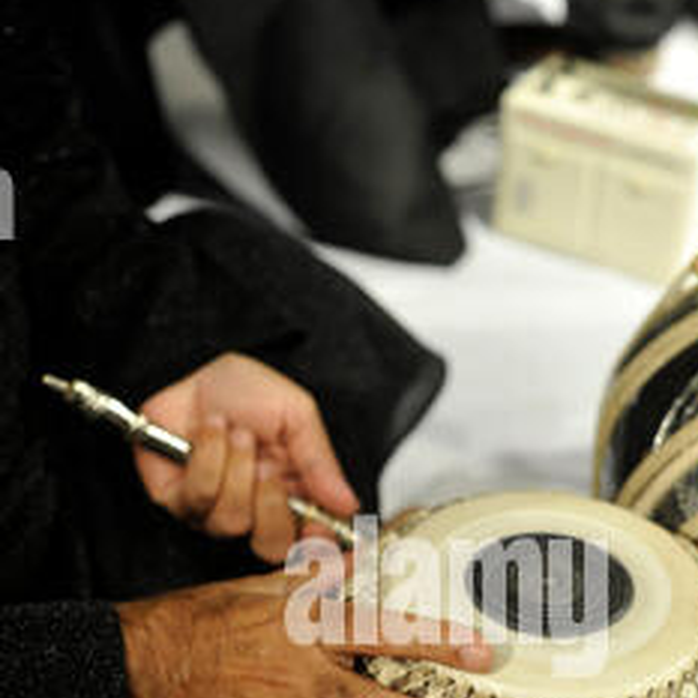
Operator: Where along the depth axis is the metal tuning hammer at 169,441, counting from the camera? A rough figure will do. Use a full sentence.
Robot: The distance from the camera to the metal tuning hammer at 169,441 is 1.2 m.
Operator: Distance of the white box at 612,169 from the lens? A rough figure will do. Use a full sentence.
Robot: The z-distance from the camera to the white box at 612,169 is 1.7 m.
